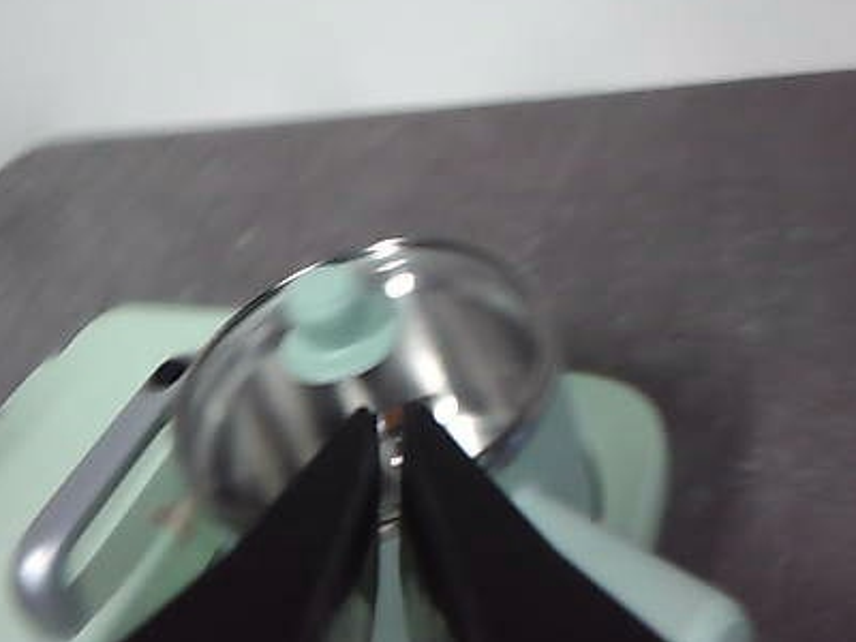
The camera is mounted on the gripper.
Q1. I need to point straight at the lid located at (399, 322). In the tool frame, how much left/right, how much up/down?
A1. 0.5 centimetres to the right and 10.5 centimetres down.

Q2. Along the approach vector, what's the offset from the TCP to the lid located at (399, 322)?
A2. Roughly 22.8 centimetres.

